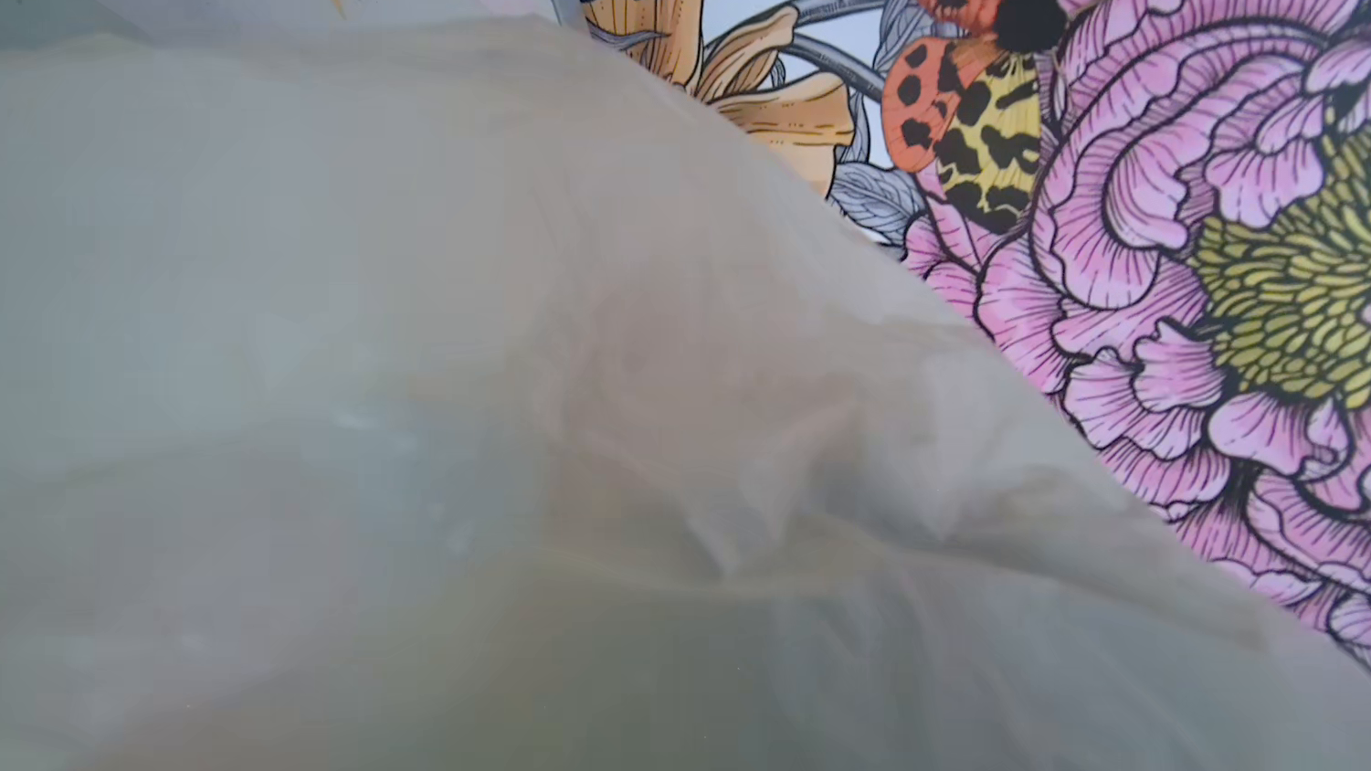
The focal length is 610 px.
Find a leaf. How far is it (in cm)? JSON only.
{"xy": [875, 195], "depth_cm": 31.6}
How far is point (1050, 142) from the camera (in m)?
0.266
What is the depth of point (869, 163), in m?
0.313
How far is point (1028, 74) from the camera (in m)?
0.264
